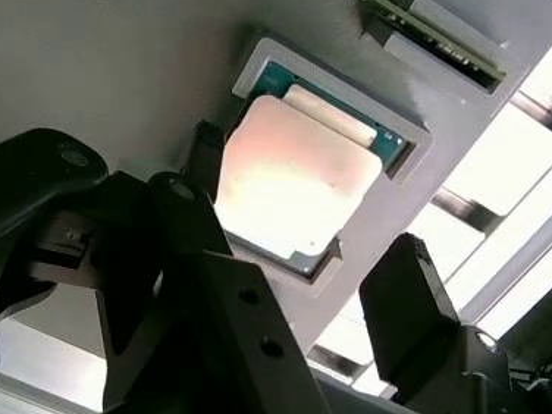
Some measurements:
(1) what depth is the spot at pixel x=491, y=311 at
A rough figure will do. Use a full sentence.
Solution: Measured from the camera, the spot at pixel x=491, y=311 is 22 cm away.
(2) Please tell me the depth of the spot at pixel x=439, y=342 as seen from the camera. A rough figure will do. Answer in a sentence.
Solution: The camera's distance to the spot at pixel x=439, y=342 comes out to 13 cm.
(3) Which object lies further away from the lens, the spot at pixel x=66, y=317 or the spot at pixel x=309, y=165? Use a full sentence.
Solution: Between the spot at pixel x=66, y=317 and the spot at pixel x=309, y=165, the one lying at greater depth is the spot at pixel x=66, y=317.
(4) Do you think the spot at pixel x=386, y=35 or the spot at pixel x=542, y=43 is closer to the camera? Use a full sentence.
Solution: Of the spot at pixel x=386, y=35 and the spot at pixel x=542, y=43, the camera is closer to the spot at pixel x=386, y=35.
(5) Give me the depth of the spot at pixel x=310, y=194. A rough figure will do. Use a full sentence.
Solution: The camera is separated from the spot at pixel x=310, y=194 by 17 cm.
